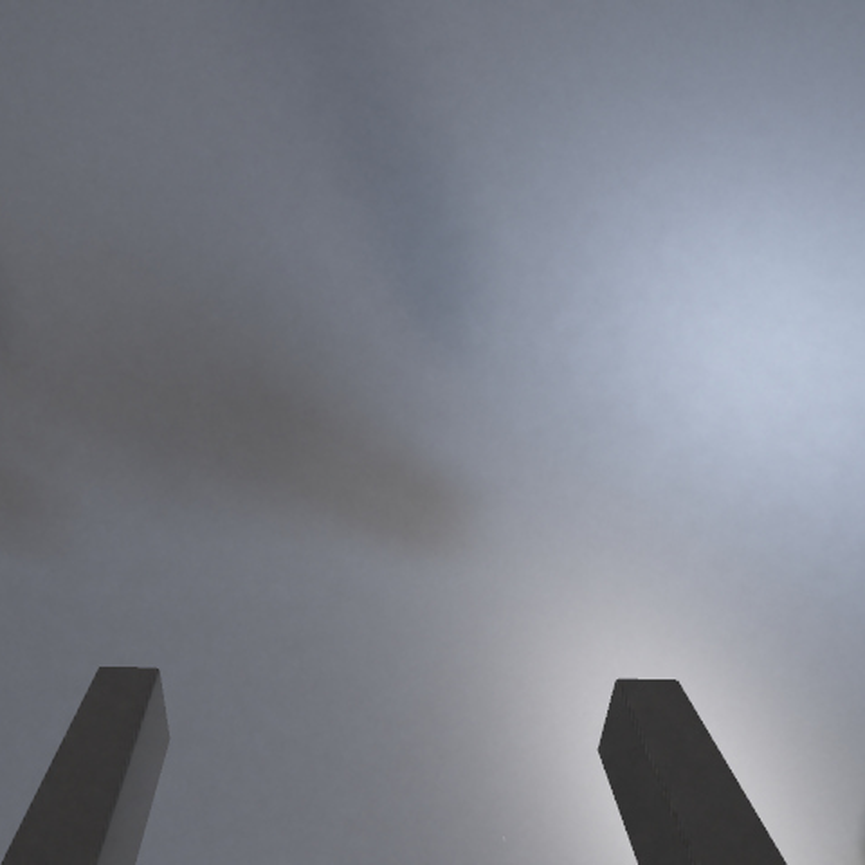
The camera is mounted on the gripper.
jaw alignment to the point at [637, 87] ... 32 mm to the right, 80 mm up.
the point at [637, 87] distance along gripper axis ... 34 mm.
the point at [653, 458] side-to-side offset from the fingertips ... 46 mm to the right.
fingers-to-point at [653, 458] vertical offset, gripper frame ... 23 mm up.
